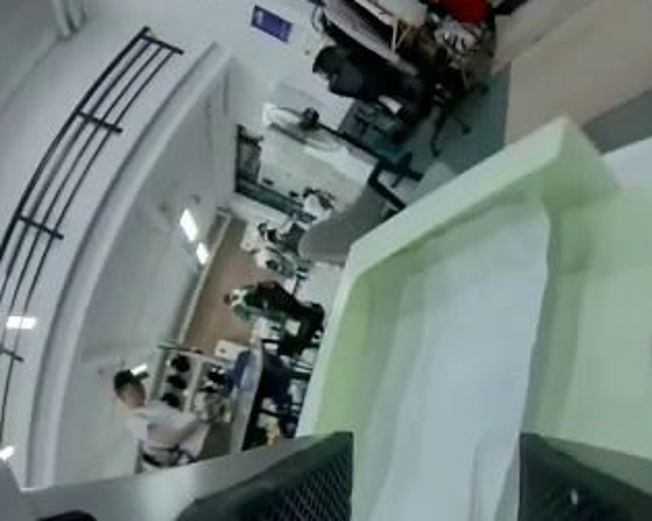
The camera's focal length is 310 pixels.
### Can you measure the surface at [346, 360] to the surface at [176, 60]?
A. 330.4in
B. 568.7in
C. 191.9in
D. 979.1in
C

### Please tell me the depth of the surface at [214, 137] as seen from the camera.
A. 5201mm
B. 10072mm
A

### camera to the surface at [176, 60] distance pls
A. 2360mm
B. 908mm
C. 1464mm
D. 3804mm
D

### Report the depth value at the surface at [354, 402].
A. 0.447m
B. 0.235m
B

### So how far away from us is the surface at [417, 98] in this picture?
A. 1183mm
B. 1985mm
B

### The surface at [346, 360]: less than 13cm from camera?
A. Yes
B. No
B

